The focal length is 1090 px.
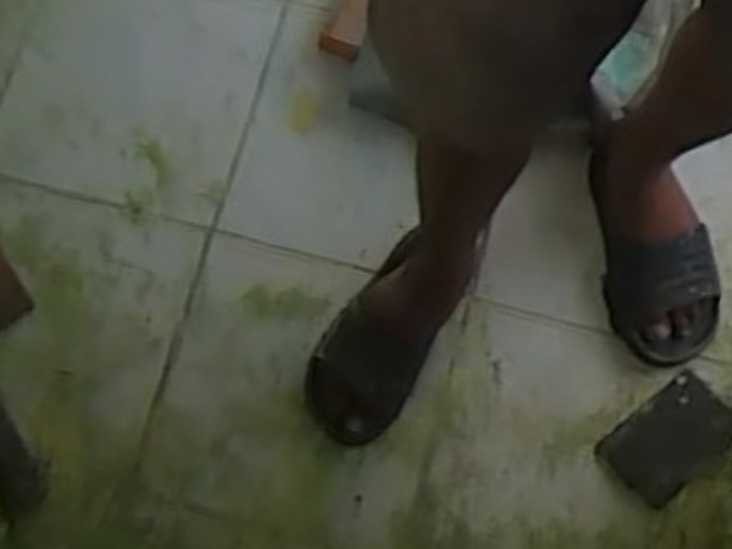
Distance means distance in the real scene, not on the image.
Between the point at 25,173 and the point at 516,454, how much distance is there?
2.167ft

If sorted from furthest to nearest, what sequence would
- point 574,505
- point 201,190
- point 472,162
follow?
point 201,190 > point 574,505 > point 472,162

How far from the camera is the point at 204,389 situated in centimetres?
120.0

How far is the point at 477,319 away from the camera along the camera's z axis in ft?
4.018

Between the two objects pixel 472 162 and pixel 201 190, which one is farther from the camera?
pixel 201 190

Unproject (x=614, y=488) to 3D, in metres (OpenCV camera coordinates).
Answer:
(0.262, 0.226, 1.161)

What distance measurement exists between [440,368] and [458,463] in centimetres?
10.4

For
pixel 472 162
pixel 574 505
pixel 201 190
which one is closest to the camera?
pixel 472 162

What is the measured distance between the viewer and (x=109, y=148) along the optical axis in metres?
1.311

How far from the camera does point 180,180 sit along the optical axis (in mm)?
1291

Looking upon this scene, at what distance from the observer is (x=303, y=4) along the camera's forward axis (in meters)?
1.362

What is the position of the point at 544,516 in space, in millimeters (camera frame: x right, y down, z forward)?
(188, 255, 1158)

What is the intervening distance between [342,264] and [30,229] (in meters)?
0.371

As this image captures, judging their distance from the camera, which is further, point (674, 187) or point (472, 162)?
point (674, 187)

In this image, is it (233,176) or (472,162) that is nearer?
(472,162)

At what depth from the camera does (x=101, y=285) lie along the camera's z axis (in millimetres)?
1239

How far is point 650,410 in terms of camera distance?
3.914ft

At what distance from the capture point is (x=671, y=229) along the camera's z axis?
3.857ft

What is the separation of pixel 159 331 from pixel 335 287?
20.5 cm

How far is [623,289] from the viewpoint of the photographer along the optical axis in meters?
1.196

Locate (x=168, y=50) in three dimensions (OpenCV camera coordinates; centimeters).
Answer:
(-24.5, -27.8, 134.3)

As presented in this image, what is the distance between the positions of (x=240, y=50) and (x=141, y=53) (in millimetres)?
122

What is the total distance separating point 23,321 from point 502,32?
2.576 feet
